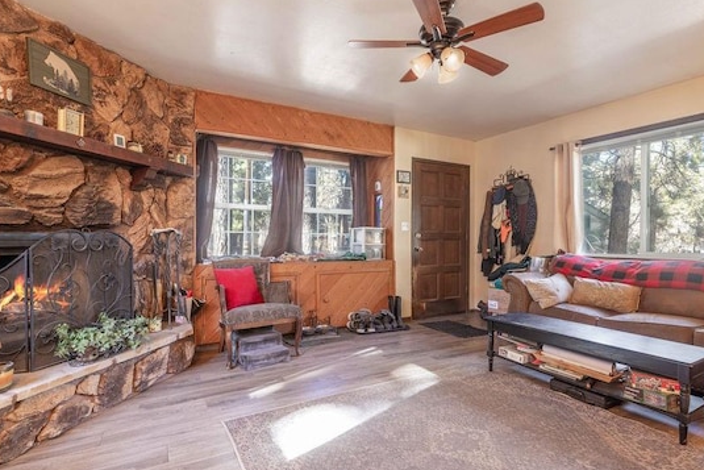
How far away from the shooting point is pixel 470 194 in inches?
218

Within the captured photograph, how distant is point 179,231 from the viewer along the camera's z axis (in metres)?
3.36

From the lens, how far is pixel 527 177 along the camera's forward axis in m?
4.81

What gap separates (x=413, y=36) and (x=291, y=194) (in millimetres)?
2352

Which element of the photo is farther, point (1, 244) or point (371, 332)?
point (371, 332)

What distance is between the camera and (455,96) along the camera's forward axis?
377 cm

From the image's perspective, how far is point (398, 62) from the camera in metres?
3.01

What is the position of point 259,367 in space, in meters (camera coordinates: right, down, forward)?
(-0.80, 1.15, 3.01)

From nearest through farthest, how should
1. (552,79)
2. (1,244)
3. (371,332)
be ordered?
(1,244), (552,79), (371,332)

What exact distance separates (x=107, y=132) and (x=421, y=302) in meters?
4.06

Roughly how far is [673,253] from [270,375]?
13.2 ft

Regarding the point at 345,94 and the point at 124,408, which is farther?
the point at 345,94

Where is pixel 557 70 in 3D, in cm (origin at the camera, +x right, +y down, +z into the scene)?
(181, -145, 320)

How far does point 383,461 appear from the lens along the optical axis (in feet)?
5.71

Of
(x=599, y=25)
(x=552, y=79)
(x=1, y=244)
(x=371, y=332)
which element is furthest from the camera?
(x=371, y=332)

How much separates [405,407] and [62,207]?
2721 mm

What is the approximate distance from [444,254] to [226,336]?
3308 millimetres

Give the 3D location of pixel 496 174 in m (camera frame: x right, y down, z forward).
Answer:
(2.11, -0.88, 5.24)

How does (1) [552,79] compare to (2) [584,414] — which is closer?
(2) [584,414]

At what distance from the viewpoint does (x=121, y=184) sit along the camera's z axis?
2.88 metres

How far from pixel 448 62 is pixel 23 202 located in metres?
2.82

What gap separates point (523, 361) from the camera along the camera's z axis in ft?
8.97

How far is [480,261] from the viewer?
17.8 feet
